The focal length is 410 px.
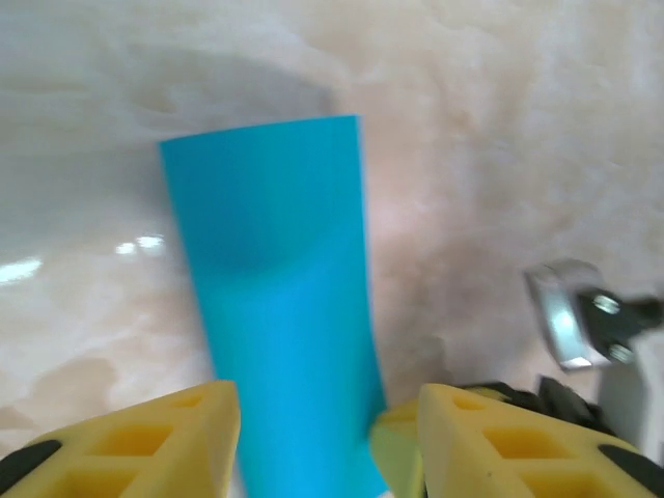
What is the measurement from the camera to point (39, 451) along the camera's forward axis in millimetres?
61

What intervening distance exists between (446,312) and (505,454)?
0.155 m

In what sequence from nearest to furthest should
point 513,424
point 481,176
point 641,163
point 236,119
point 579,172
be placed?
1. point 513,424
2. point 236,119
3. point 481,176
4. point 579,172
5. point 641,163

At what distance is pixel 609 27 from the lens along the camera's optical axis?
27.9 centimetres

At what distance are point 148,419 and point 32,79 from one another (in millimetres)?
115

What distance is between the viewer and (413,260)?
208mm

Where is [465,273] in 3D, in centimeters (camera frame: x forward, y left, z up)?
(22.8, -7.8, -1.2)

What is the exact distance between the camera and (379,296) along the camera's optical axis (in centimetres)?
19.9

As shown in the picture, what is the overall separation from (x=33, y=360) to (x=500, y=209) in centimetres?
23.3

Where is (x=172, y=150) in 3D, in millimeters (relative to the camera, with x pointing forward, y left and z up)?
(139, 52, 35)

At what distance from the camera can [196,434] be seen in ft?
0.221

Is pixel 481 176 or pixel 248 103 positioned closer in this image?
pixel 248 103

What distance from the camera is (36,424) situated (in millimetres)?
133

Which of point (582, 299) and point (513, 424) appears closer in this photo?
point (513, 424)

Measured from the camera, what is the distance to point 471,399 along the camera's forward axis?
8.1cm

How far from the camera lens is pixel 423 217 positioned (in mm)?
210

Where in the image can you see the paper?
(280, 280)

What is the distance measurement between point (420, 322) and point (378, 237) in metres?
0.054
